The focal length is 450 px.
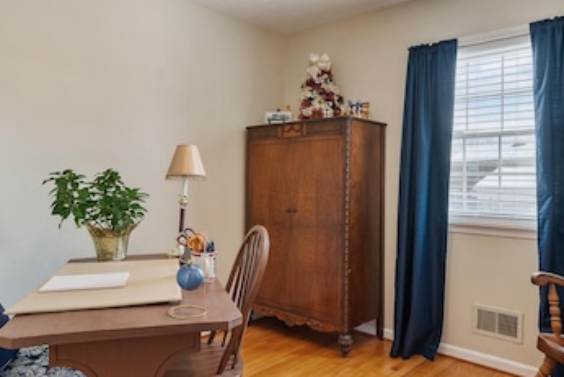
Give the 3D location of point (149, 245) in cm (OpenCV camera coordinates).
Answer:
(-90, 39, 309)

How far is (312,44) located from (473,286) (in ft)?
7.50

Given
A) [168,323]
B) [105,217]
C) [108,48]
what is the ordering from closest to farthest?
[168,323], [105,217], [108,48]

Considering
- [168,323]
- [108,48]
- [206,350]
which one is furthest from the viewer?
[108,48]

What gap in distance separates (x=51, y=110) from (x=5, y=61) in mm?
332

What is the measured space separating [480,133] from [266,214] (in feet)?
5.32

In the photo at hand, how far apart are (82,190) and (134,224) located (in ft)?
1.03

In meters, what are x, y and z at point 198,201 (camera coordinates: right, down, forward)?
(-0.62, 0.09, 3.38)

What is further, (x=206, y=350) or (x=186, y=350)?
(x=206, y=350)

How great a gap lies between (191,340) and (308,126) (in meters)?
2.05

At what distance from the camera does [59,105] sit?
105 inches

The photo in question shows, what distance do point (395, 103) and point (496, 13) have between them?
2.79ft

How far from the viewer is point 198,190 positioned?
11.1 feet

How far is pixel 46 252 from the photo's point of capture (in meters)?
2.63

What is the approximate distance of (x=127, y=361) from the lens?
137 centimetres

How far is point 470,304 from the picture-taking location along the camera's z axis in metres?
2.87

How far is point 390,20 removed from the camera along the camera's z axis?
10.7 feet

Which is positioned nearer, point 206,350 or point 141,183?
point 206,350

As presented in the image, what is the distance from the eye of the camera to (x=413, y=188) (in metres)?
3.01

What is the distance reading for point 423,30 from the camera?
3095mm

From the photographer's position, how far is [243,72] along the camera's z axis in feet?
12.1

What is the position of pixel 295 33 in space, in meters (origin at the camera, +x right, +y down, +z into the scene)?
(0.13, -1.37, 3.93)

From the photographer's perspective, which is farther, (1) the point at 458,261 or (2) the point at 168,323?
(1) the point at 458,261
